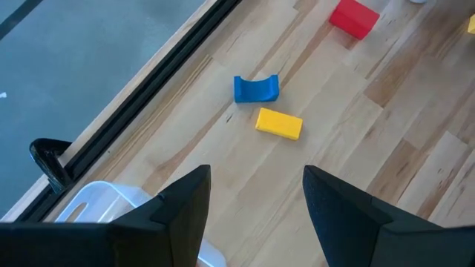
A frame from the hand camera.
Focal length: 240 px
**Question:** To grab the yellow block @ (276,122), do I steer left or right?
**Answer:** right

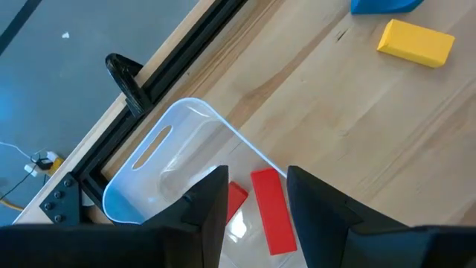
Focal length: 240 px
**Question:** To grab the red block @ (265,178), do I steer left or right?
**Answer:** right

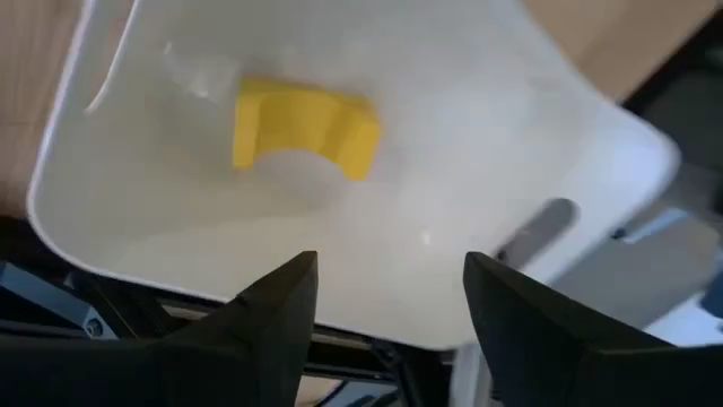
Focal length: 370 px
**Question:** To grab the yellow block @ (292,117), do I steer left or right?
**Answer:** left

